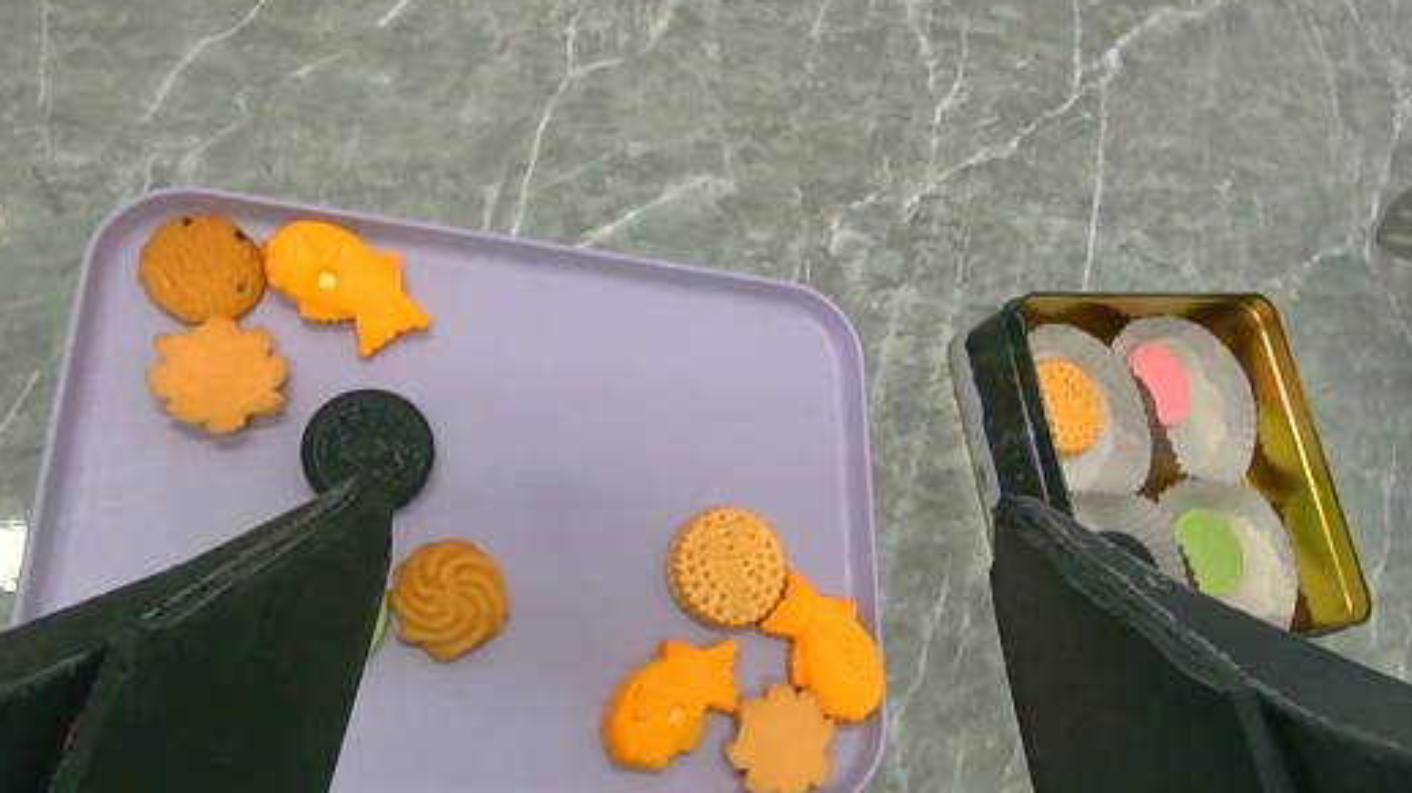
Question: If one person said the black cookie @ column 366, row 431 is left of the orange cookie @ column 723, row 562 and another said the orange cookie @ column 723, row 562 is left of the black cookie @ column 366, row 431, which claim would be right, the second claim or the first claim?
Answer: the first claim

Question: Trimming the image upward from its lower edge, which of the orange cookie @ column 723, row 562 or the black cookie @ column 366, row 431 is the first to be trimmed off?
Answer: the orange cookie

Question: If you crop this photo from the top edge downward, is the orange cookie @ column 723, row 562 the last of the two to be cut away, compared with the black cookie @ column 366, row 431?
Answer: yes

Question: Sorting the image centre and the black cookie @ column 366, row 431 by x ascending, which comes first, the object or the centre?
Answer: the object

